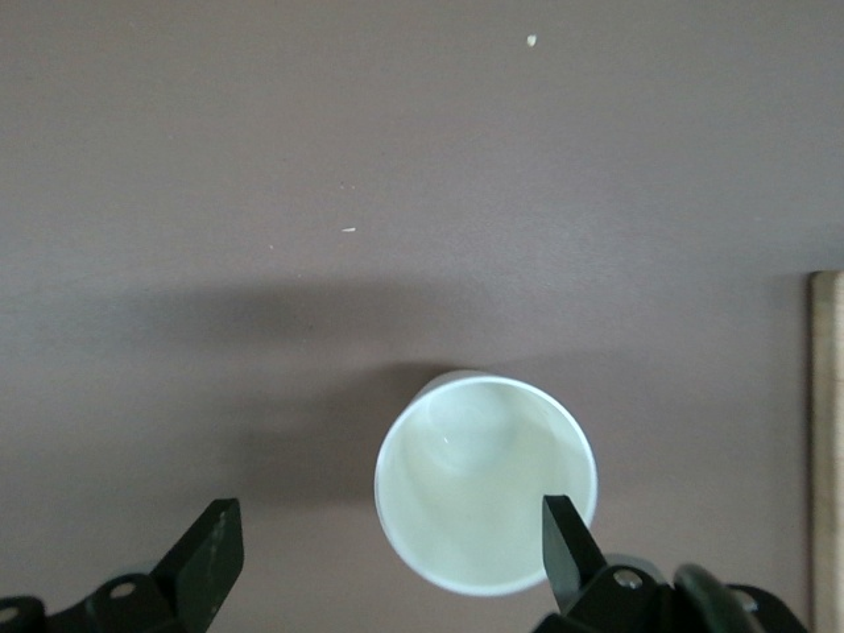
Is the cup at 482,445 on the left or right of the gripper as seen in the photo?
Right.
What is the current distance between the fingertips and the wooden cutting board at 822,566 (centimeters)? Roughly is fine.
Roughly 23 cm.
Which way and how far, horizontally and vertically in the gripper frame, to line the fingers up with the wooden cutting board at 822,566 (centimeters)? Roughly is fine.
21 cm right, 7 cm down.
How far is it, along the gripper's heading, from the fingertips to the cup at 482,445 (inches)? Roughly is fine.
Roughly 3 in.
